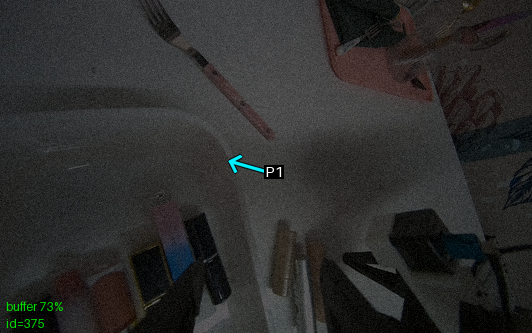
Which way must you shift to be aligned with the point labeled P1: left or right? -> left
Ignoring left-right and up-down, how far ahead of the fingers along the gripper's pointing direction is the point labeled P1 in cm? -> about 7.3 cm
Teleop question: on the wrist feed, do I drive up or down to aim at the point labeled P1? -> up
